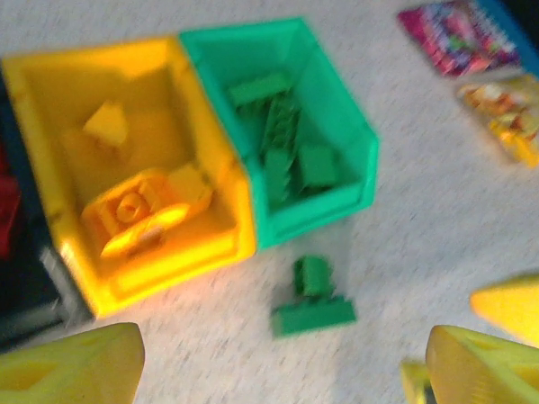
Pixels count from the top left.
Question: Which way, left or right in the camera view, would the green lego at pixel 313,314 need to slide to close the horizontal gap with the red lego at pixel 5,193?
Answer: Left

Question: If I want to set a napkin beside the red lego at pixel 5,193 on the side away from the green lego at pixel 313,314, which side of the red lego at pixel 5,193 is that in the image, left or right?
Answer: Left

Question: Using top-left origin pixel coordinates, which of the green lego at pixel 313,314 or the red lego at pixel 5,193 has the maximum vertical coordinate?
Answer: The green lego

